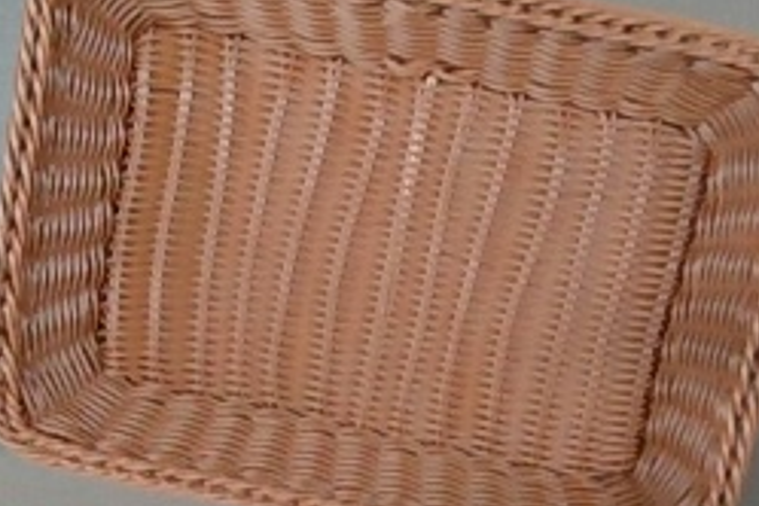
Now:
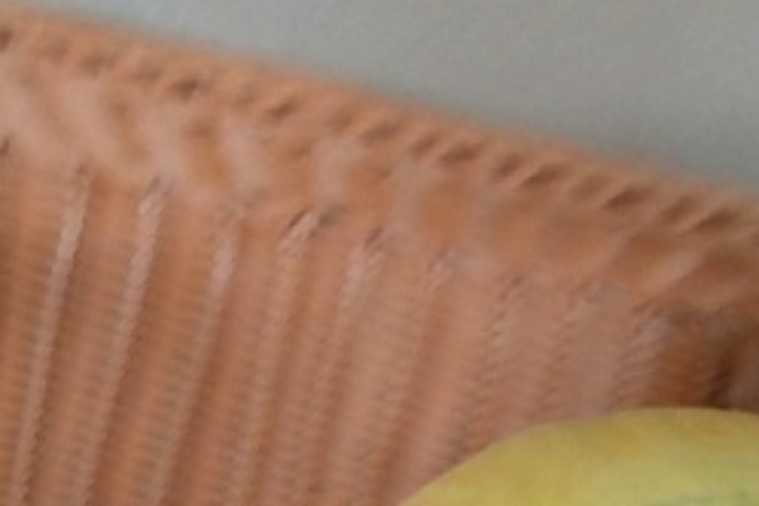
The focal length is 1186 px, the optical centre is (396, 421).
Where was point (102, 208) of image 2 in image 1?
[303, 72]
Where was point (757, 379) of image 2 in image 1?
[726, 165]
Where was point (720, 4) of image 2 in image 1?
out of view
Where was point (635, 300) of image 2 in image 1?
[645, 118]
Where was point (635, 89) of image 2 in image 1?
out of view
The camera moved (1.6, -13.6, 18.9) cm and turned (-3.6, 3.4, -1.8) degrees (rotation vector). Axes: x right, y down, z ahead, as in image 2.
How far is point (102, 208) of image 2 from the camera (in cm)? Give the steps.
In image 1: (303, 72)
Lens distortion: small
Corrected for the turn = (303, 72) rotated by (3.6, -3.4, 1.8) degrees = (242, -17)
Disparity in y = -17 - 208 = -225 px
Pixels from centre = -17 - 421 = -438 px
Depth = (focal length * move down - pixels from centre * move ahead) / disparity = (1186 * (-13.6) - (-438) * 18.9) / (-225) = (-16129.6 - (-8278.2)) / (-225) = -7851.4 / (-225) = 34.9 cm
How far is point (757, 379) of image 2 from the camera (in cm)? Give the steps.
In image 1: (726, 165)
Lens distortion: small
Corrected for the turn = (726, 165) rotated by (3.6, -3.4, 1.8) degrees = (665, 100)
Disparity in y = 100 - 379 = -279 px
Pixels from centre = 100 - 421 = -321 px
Depth = (focal length * move down - pixels from centre * move ahead) / disparity = (1186 * (-13.6) - (-321) * 18.9) / (-279) = (-16129.6 - (-6066.9)) / (-279) = -10062.7 / (-279) = 36.1 cm
